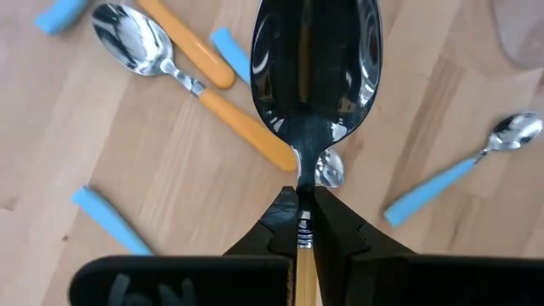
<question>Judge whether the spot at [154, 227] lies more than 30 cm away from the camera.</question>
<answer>No.</answer>
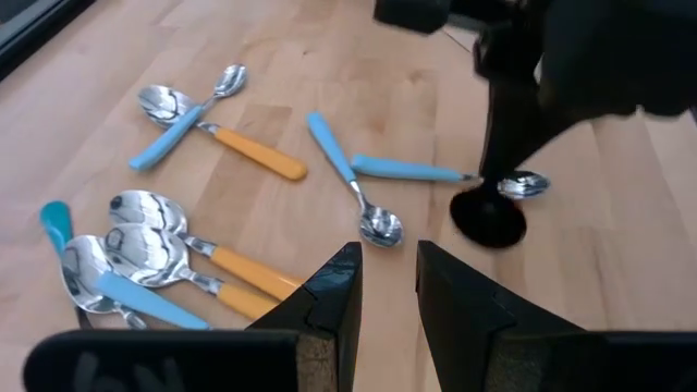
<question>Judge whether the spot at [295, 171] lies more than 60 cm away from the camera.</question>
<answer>No.</answer>
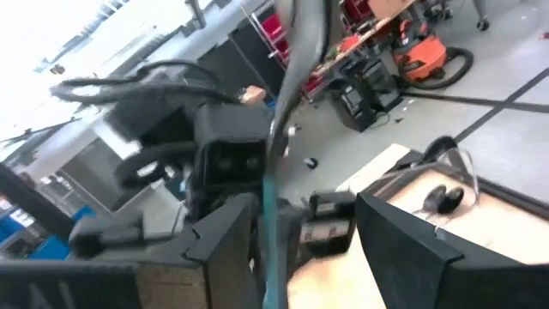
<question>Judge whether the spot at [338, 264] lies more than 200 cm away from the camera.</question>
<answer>No.</answer>
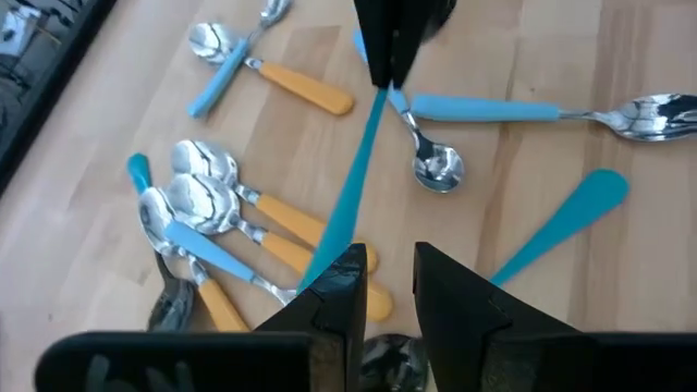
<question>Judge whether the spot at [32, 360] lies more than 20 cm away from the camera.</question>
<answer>Yes.</answer>
